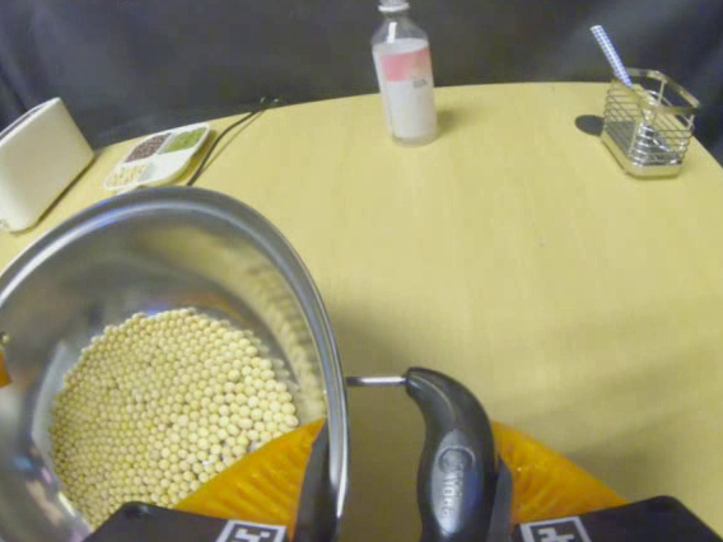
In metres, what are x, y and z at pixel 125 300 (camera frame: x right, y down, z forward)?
(-0.153, 0.024, 0.234)

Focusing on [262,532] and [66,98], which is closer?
[262,532]

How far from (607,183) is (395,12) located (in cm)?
29.9

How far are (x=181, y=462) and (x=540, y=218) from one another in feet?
1.154

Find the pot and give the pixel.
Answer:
[125, 250]

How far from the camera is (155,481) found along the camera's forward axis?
17.0cm

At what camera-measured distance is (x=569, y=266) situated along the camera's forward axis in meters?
0.308

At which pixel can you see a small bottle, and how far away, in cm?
[405,80], 38.8 cm

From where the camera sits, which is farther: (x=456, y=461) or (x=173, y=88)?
(x=173, y=88)

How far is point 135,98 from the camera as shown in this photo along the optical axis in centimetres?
60.7

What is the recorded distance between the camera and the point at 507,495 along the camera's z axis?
0.083 meters

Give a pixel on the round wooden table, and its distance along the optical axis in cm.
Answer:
(596,289), 28.7 cm

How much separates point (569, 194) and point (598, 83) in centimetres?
33.9

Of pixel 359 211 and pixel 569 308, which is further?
pixel 359 211

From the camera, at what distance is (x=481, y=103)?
508 mm

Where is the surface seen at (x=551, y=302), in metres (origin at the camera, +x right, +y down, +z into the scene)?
(0.145, 0.029, 0.291)

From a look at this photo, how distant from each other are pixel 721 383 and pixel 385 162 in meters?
0.415

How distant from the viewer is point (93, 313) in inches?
9.06

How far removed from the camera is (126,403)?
0.203m

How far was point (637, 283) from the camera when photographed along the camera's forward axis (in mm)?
282

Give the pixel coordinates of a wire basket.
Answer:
(649, 117)
